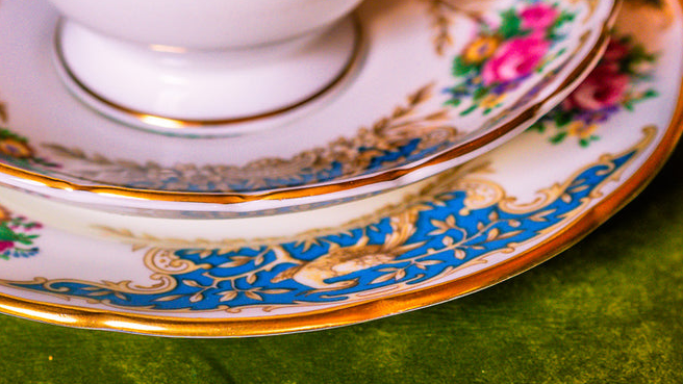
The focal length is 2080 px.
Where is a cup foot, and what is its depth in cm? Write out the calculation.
Position in the image: (206, 79)
Edge pixels: (68, 82), (348, 77)
Apparent span = sqrt((348 - 68)^2 + (82 - 77)^2) = 280 px
Real span: about 4.5 cm
Distance from the camera = focal length * real span / apparent span = 2080 * 4.5 / 280 = 33.4 cm
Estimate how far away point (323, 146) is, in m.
0.327
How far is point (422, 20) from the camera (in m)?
0.352
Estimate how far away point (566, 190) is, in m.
0.305
